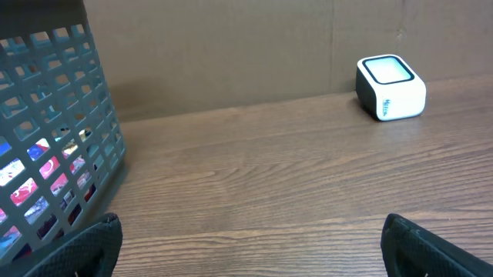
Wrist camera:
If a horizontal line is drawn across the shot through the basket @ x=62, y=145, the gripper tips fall below it.
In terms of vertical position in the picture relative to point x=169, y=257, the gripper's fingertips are further up.
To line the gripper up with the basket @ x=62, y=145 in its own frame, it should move 0.205 m left and 0.055 m down.
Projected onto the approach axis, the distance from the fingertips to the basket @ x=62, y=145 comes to 0.173 m.
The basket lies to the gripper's left.
